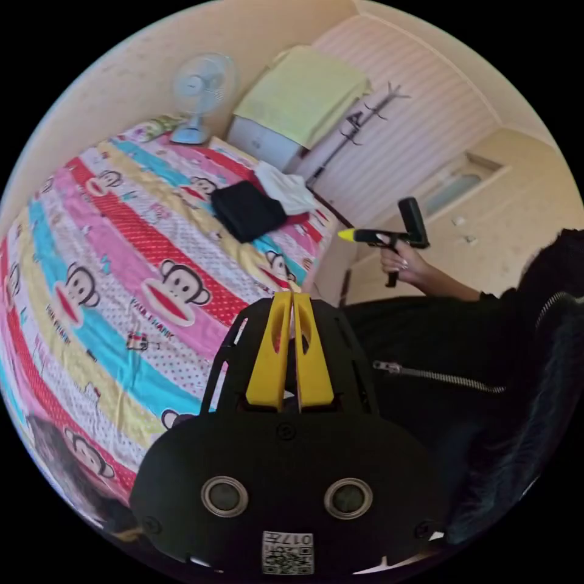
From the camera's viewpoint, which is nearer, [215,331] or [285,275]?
[215,331]

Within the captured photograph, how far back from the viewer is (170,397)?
321 millimetres

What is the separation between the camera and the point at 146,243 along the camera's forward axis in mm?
431

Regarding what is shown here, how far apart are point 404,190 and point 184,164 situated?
2367 mm

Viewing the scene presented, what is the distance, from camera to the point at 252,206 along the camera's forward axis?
670mm

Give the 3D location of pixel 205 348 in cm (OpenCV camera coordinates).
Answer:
(-24.8, 14.2, 43.2)

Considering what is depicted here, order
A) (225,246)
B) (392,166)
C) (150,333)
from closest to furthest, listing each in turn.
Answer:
1. (150,333)
2. (225,246)
3. (392,166)

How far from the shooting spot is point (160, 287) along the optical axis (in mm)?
425

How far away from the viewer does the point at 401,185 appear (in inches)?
64.41

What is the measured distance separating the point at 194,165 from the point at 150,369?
972 millimetres

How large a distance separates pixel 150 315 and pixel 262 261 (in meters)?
0.437

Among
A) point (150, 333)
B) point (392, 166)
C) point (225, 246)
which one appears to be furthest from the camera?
point (392, 166)

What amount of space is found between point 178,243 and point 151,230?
120mm

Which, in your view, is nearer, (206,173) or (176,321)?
(176,321)

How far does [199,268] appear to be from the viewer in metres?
0.513

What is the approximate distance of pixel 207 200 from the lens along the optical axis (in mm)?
629

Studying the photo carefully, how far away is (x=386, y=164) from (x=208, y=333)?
2362 millimetres

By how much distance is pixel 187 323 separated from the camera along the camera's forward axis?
0.435 metres

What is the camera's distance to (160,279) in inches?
17.04

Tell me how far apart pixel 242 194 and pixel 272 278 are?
41.6 cm

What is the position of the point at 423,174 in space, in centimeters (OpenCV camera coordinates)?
(159.3, -151.6, 140.1)

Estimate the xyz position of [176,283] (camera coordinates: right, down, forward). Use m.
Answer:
(-0.362, -0.046, 0.458)

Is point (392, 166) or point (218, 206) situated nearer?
point (218, 206)
